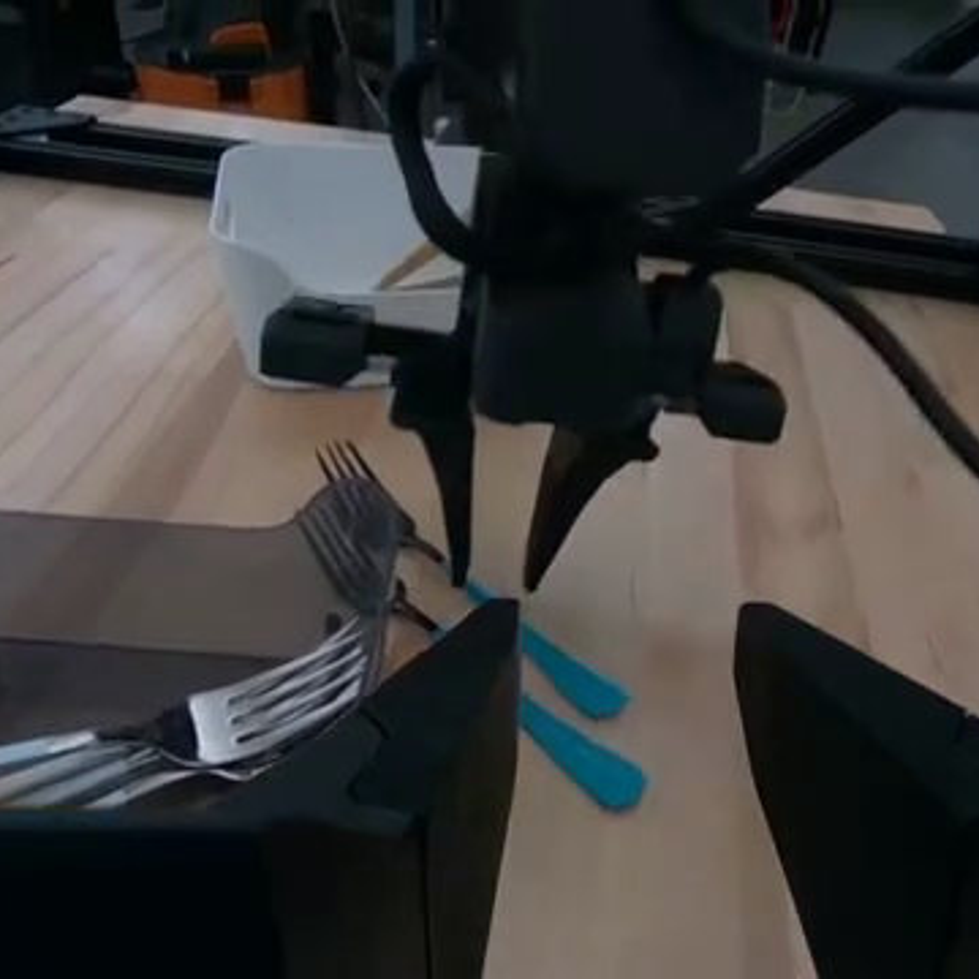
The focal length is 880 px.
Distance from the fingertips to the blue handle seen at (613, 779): 194 mm.
